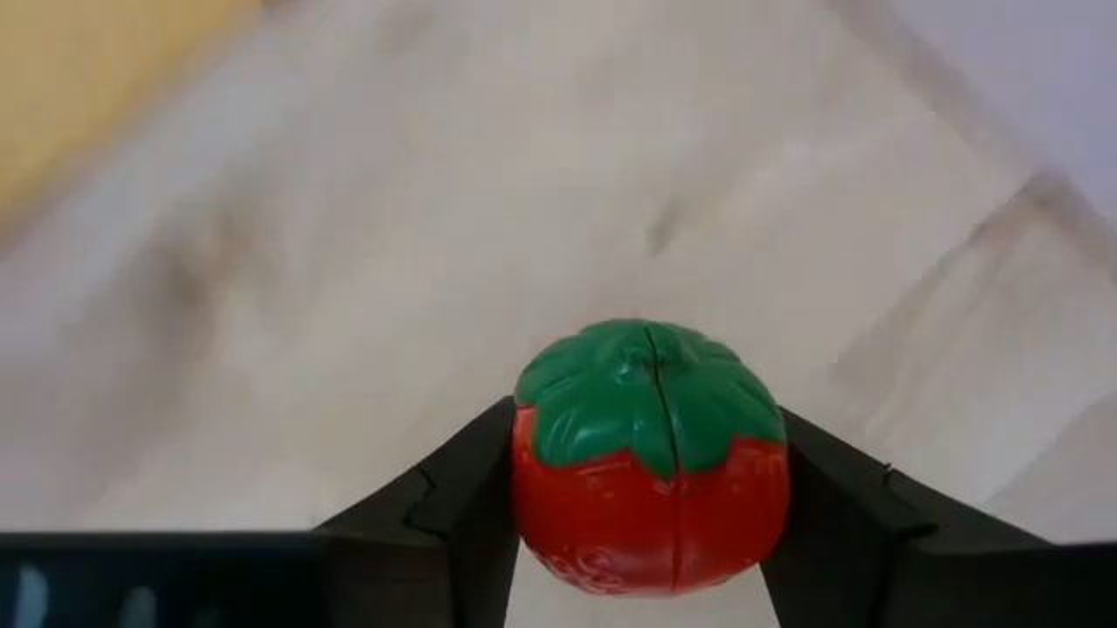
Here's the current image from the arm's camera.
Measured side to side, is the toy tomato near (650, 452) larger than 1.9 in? No
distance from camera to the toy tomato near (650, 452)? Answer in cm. 7.0
